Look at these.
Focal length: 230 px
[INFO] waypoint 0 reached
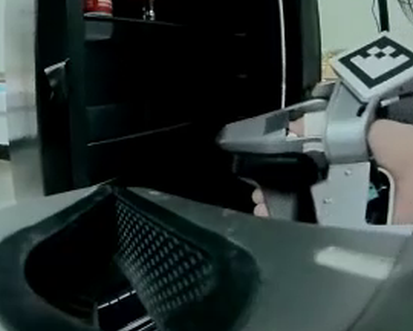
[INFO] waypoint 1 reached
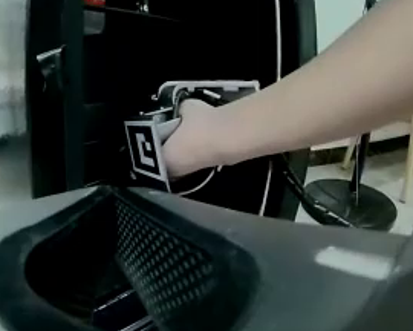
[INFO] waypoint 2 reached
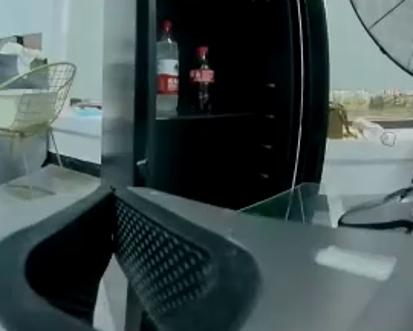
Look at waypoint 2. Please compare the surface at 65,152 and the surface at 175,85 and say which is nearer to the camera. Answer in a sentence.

That would be the surface at 175,85.

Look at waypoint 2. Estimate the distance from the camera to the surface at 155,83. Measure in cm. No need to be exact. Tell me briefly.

Looks like 33 cm.

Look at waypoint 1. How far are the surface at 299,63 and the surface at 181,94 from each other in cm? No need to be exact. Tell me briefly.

Close to 21 cm.

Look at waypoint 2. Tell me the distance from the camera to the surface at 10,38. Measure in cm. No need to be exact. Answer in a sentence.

It's about 114 cm away.

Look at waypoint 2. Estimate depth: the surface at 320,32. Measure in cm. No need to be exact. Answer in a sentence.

It's about 43 cm away.

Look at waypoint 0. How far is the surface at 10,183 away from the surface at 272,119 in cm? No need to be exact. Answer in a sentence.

That's roughly 115 cm.

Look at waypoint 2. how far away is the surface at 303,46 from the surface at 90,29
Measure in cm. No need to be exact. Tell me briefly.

Estimated: 144 cm.

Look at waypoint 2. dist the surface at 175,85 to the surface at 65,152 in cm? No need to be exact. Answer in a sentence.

They're about 123 cm apart.

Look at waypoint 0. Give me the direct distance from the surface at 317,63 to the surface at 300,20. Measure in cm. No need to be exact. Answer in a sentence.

They're about 7 cm apart.

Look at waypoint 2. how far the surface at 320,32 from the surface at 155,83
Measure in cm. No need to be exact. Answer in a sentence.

The distance is about 36 cm.

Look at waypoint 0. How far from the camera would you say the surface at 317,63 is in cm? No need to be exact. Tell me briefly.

Around 35 cm.

